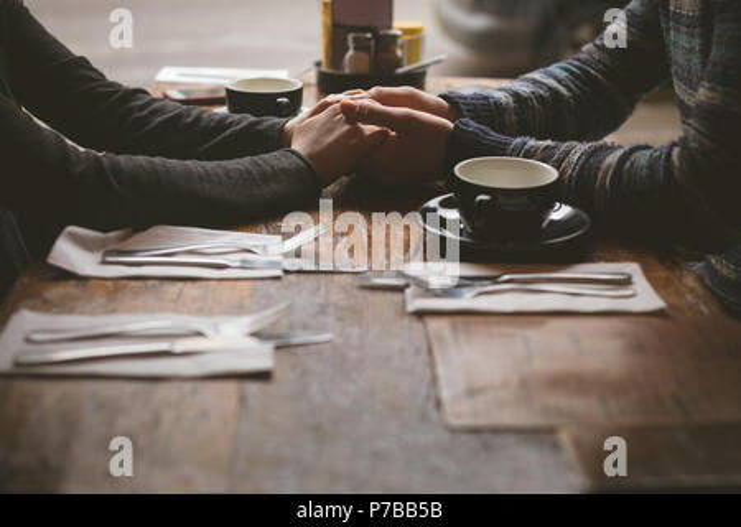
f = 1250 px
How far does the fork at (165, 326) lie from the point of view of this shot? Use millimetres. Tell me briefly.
903 mm or so.
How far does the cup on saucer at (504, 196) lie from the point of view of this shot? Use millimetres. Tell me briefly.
1032 mm or so.
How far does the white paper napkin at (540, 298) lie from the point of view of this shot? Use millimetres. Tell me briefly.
957 mm or so.
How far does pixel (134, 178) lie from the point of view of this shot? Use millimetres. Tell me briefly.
1083 mm or so.
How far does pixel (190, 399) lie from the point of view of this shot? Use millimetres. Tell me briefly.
836 mm or so.
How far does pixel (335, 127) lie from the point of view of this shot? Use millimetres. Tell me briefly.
1200 mm or so.
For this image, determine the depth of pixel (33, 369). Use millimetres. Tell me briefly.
About 860 mm from the camera.
